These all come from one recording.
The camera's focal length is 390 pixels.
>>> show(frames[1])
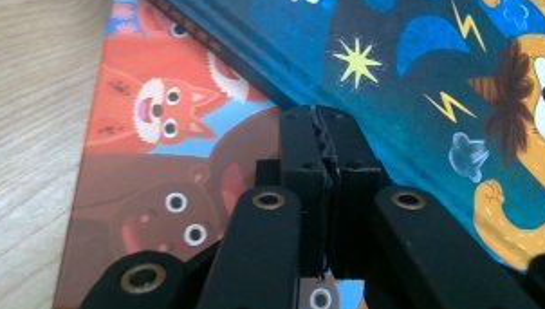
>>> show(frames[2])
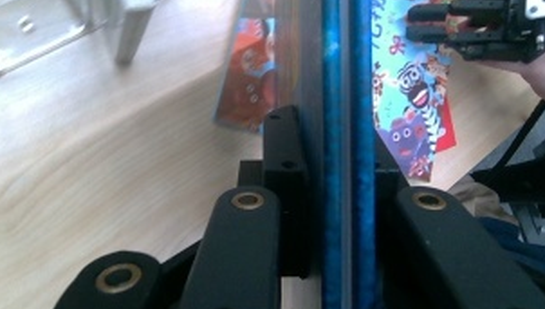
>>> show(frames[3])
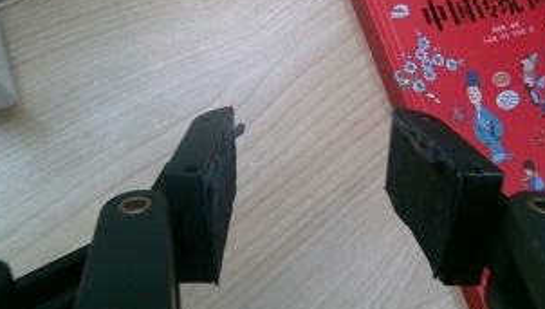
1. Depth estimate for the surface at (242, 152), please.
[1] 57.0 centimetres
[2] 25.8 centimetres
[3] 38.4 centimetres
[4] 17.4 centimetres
4
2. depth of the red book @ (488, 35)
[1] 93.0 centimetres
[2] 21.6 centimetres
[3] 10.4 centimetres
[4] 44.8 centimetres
2
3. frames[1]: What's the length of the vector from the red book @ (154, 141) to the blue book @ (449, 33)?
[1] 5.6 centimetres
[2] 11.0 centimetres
2
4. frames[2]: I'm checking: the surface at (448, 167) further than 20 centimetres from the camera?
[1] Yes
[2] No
1
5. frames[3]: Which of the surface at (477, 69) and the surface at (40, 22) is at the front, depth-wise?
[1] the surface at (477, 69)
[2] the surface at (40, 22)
2
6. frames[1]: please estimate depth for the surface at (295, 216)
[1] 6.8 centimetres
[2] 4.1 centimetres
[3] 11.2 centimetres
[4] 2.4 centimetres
1
